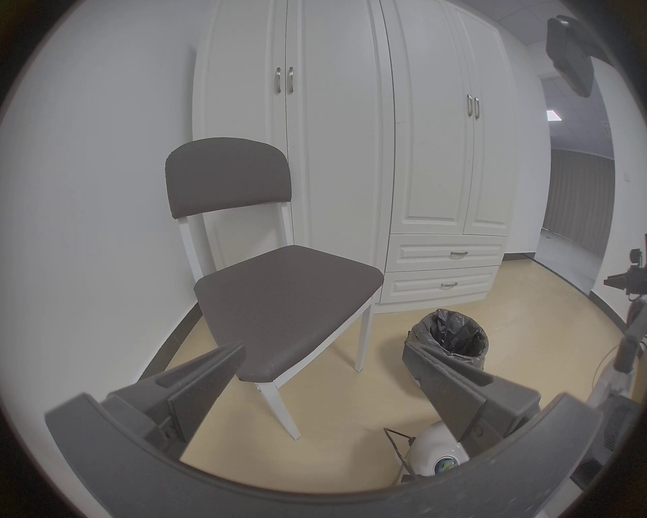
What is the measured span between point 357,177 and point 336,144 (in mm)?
143

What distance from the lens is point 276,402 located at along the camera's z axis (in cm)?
24.0

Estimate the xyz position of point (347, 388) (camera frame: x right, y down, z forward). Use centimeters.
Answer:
(8.6, 46.3, 53.7)

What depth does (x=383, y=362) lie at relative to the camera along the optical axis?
0.631m

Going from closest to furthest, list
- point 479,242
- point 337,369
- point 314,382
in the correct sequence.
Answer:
point 314,382, point 337,369, point 479,242

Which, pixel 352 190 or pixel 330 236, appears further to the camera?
pixel 330 236

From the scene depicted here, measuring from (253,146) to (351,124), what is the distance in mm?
350

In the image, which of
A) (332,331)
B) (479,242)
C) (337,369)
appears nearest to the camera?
(332,331)

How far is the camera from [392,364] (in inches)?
24.24

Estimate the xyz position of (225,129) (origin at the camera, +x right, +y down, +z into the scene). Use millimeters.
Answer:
(-370, -494, 513)

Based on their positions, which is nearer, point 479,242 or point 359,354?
point 359,354

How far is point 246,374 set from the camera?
188mm

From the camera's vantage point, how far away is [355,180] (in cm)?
61.3

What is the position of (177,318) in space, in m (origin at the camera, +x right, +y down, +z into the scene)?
(-0.714, 0.289, 0.672)

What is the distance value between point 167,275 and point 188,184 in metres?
0.544

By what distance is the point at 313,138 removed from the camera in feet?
1.791

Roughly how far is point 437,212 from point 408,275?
1.048 ft

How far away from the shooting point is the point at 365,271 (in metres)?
0.434

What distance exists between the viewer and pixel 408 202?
647mm

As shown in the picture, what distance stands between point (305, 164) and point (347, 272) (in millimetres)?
429

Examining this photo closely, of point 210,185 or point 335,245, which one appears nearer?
point 210,185

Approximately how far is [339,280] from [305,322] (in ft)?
0.494

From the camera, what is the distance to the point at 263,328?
0.854 feet
